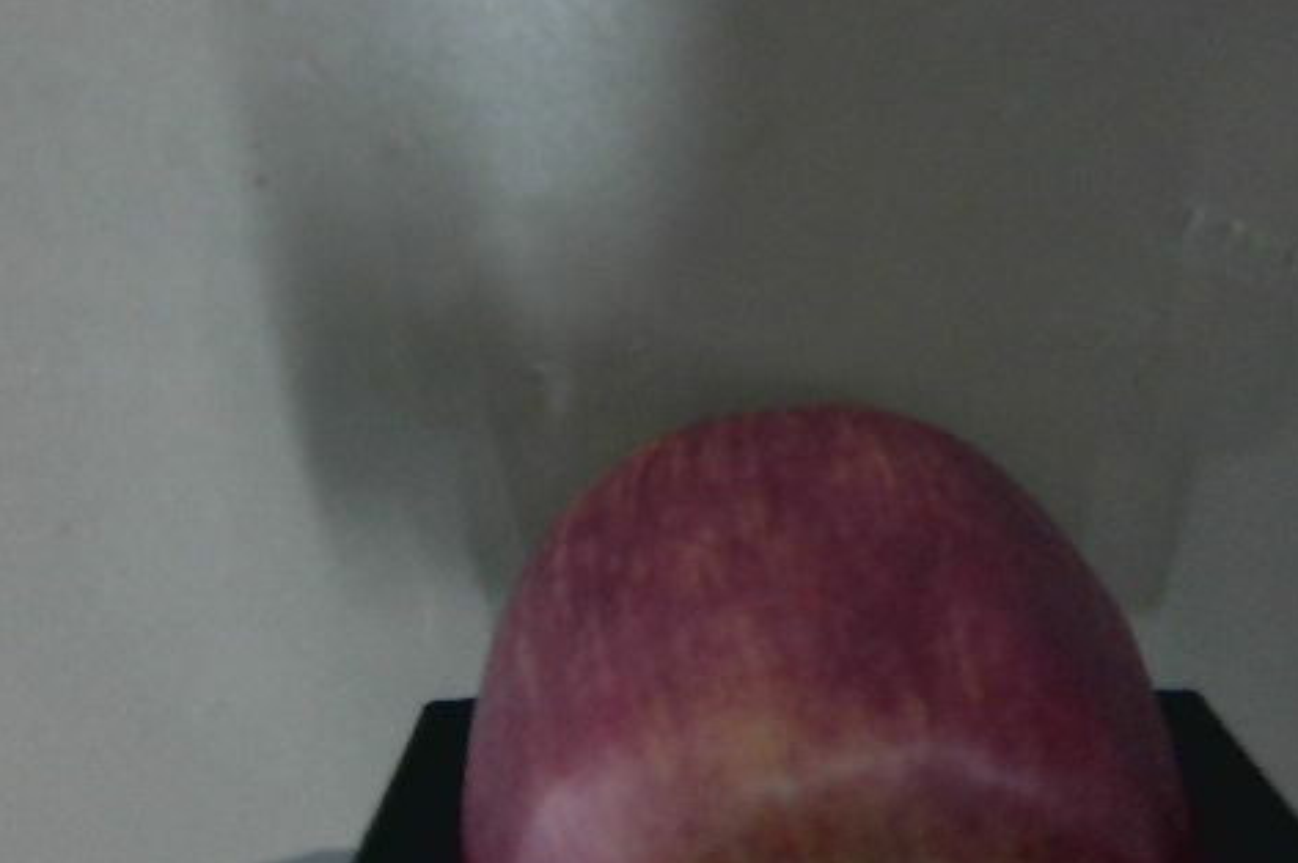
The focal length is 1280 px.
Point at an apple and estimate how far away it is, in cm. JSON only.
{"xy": [812, 691], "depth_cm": 10.7}
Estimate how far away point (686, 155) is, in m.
0.138
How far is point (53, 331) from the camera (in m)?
0.149
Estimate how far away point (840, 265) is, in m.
0.143
